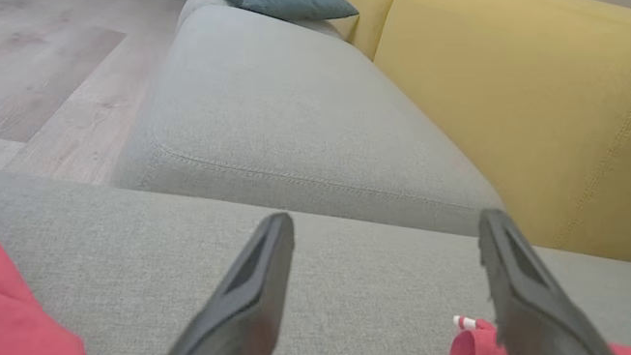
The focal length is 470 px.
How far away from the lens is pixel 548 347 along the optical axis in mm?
69

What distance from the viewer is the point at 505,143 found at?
81.8cm

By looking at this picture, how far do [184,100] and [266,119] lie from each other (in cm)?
12.1

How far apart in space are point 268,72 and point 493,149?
439 millimetres

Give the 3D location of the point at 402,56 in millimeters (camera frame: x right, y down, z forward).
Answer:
(258, -359, 1384)

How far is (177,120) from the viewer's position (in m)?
0.643

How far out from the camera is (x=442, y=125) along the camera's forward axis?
1062 mm

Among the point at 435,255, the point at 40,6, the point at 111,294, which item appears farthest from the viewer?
the point at 40,6

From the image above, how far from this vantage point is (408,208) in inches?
25.34

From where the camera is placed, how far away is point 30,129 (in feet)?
4.020

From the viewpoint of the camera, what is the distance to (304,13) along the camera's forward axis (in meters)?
1.676

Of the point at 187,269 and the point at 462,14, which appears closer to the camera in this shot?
the point at 187,269

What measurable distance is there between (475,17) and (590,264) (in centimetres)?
68.3

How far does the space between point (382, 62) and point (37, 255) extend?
53.58 inches

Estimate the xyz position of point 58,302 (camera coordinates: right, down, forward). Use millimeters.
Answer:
(-140, 69, 276)

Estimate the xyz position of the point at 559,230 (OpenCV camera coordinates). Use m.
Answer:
(0.375, 0.082, 0.683)

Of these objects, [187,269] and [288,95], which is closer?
[187,269]

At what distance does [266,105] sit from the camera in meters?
0.720

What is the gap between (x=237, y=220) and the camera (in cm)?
41.7

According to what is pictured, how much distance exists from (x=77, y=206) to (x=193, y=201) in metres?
0.091

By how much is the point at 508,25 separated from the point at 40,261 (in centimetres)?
87.8

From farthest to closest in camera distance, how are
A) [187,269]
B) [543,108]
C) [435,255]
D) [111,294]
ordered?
[543,108], [435,255], [187,269], [111,294]
